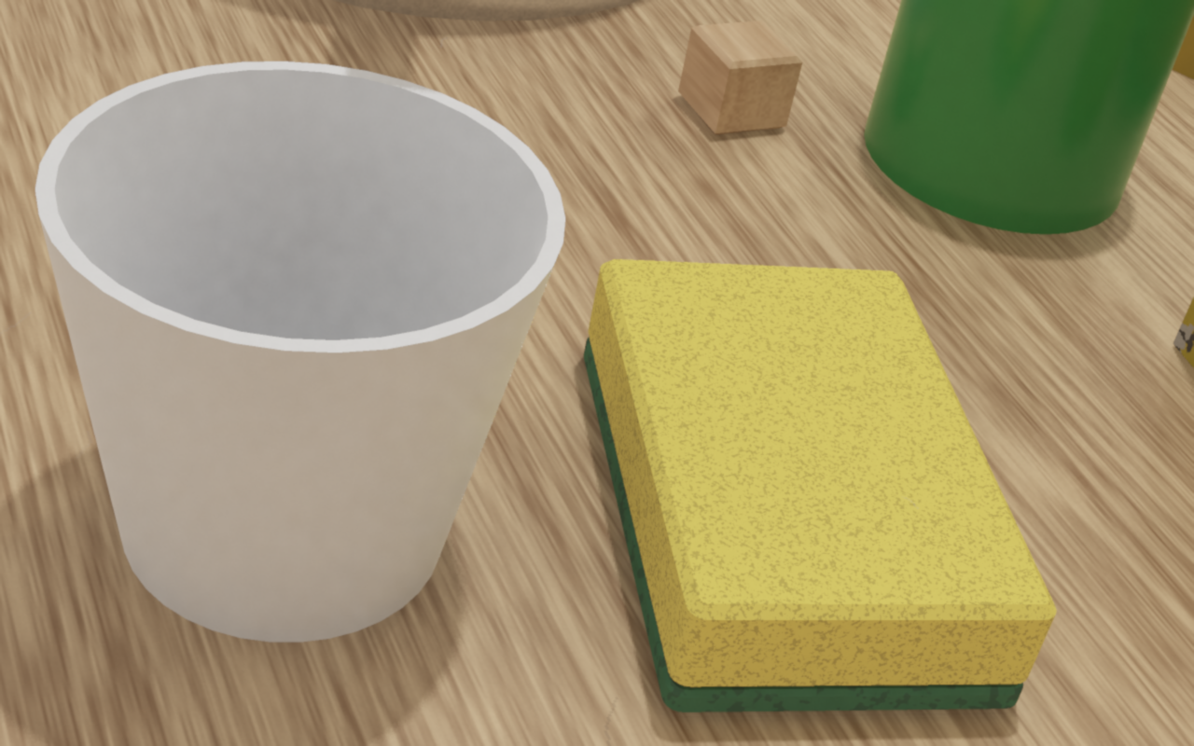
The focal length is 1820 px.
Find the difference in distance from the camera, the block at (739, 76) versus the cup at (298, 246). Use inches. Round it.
5 inches.
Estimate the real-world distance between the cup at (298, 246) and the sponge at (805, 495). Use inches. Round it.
4 inches.
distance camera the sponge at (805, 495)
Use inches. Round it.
14 inches.
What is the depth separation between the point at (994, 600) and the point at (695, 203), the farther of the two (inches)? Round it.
6 inches.
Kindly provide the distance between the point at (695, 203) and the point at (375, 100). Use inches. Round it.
6 inches.
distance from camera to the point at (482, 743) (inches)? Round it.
13 inches.
